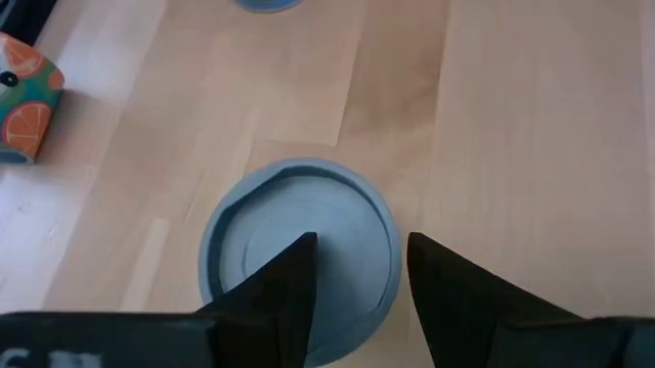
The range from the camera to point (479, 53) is 6.9 inches.
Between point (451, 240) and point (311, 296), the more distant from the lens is point (451, 240).
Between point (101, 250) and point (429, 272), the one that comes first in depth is point (429, 272).
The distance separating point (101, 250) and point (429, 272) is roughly 7.0 inches.
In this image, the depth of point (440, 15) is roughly 7.3 inches.
